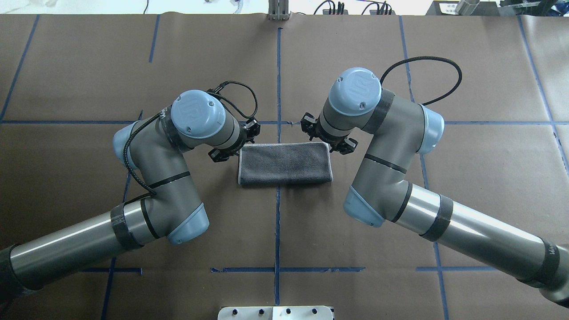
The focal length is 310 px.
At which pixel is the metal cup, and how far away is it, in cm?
(464, 7), 107.8 cm
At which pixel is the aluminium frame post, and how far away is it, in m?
(278, 10), 0.992 m
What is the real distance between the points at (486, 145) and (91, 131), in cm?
112.2
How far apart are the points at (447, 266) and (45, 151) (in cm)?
110.1
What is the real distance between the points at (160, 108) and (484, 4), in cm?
116.6
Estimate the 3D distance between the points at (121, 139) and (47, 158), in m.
0.511
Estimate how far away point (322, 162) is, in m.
0.848
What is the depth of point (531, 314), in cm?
73.0
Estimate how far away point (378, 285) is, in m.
0.746
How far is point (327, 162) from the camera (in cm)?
84.7
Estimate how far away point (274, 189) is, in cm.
82.6
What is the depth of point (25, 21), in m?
1.021
